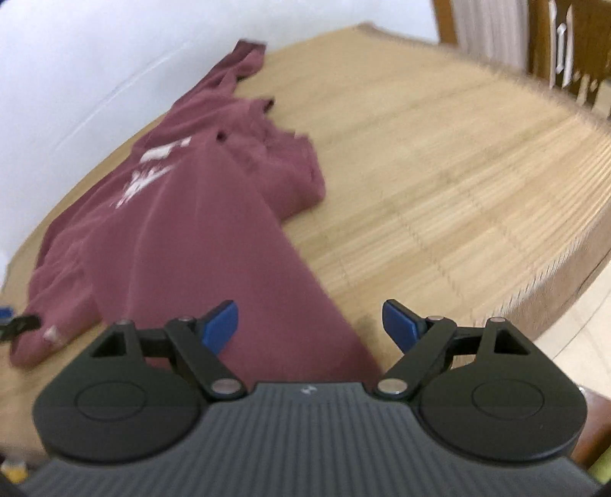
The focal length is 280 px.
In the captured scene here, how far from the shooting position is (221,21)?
0.530 m

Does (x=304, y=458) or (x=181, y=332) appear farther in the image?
(x=181, y=332)

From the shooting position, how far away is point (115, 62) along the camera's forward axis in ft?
1.625

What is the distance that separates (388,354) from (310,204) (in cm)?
15.0

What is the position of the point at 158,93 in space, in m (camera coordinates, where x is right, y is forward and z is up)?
(-0.422, 0.607, 0.451)

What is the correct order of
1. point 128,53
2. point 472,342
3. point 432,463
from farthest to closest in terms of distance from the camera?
1. point 128,53
2. point 472,342
3. point 432,463

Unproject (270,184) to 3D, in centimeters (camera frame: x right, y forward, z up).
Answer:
(-3.8, 25.1, 6.6)

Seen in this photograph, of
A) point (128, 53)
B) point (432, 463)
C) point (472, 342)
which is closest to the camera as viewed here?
point (432, 463)

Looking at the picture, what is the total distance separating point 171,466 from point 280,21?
0.865 metres

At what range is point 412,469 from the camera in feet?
0.120

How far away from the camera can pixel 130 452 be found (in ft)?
0.118

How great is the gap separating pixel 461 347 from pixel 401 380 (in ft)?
0.131

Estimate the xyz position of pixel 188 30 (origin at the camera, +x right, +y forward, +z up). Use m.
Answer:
(-0.323, 0.517, 0.597)

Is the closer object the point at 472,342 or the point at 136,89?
the point at 472,342

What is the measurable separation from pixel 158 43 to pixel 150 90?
14.0cm

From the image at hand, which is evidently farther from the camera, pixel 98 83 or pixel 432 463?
pixel 98 83

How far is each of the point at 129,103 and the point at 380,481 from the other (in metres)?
0.893

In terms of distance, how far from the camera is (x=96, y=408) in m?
0.044

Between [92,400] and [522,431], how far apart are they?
9.5cm

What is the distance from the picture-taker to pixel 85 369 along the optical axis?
0.055 m

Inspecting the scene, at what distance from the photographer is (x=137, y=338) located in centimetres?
7.8

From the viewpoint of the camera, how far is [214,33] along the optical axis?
54.8 centimetres

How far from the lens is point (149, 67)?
549 millimetres
